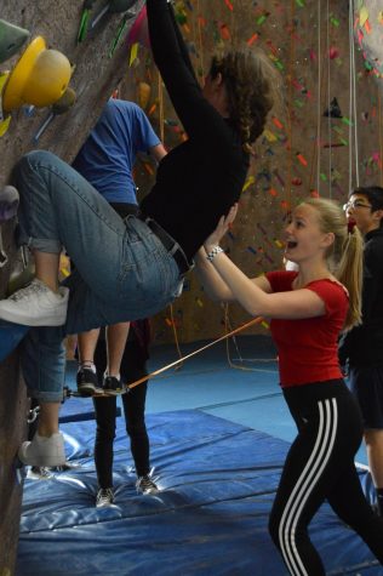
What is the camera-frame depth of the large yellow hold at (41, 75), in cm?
178.1
